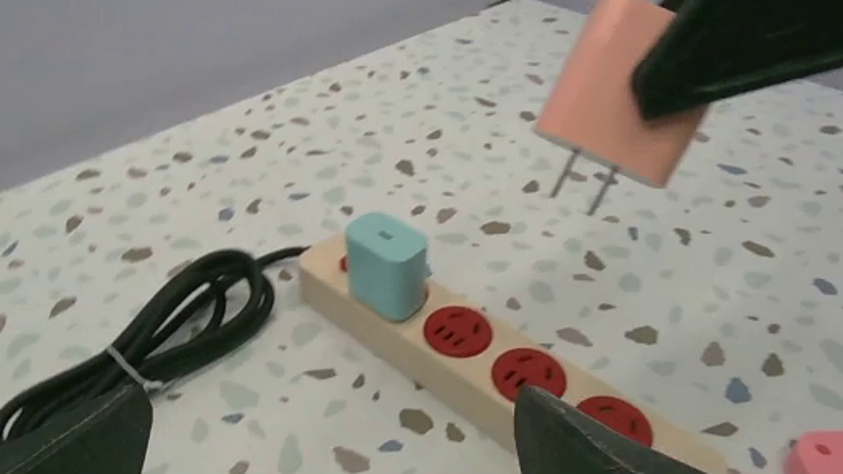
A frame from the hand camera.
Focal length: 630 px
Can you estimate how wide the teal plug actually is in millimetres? 41 millimetres
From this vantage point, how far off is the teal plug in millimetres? 316 millimetres
